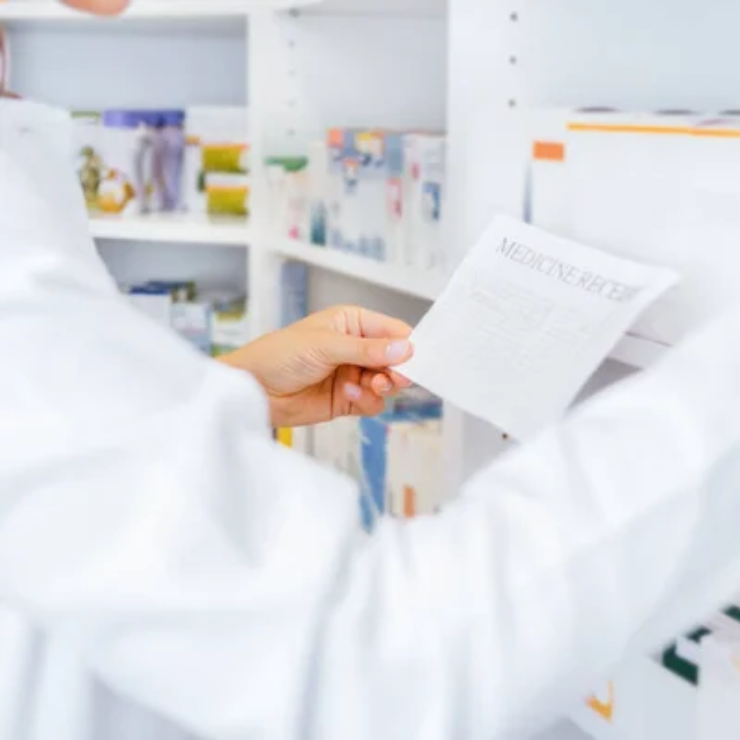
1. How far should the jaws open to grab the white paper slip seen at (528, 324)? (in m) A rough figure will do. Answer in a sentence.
In reality, the white paper slip seen at (528, 324) is 0.12 metres wide.
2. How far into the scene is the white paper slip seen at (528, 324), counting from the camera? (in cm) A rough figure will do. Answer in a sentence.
The distance between the lens and the white paper slip seen at (528, 324) is 135 centimetres.
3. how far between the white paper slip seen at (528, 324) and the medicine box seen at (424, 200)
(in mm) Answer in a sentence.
The Euclidean distance from the white paper slip seen at (528, 324) to the medicine box seen at (424, 200) measures 406 millimetres.
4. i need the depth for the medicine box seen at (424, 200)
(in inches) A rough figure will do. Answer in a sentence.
Along the camera's viewing axis, the medicine box seen at (424, 200) is 68 inches out.
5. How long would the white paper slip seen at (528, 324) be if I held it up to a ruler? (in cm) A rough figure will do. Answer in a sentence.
Taking its longest dimension, the white paper slip seen at (528, 324) measures about 18 centimetres.
